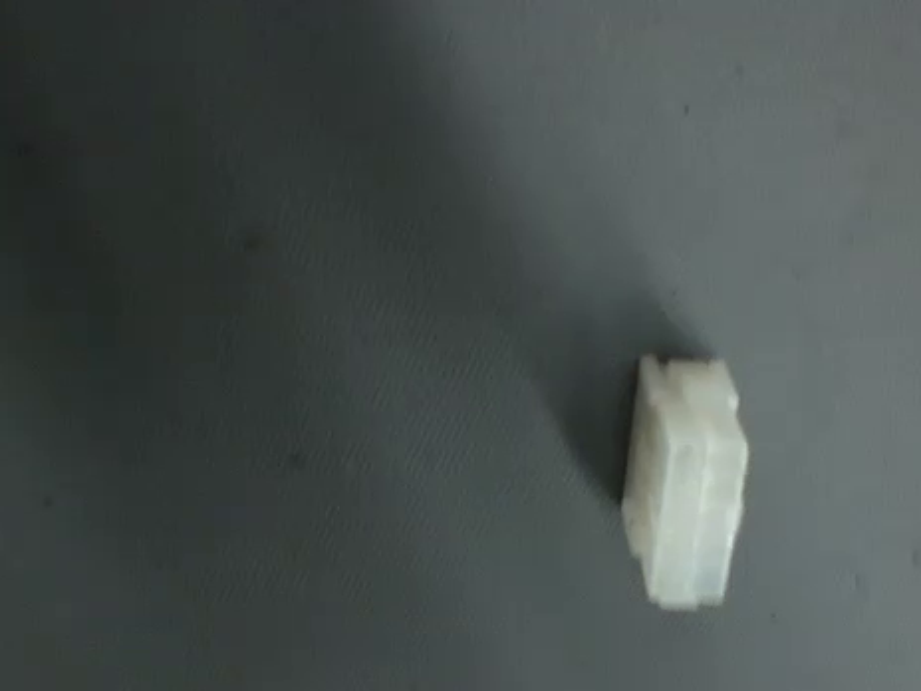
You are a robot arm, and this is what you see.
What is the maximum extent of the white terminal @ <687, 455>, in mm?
34 millimeters

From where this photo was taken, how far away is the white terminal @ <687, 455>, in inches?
6.1 inches

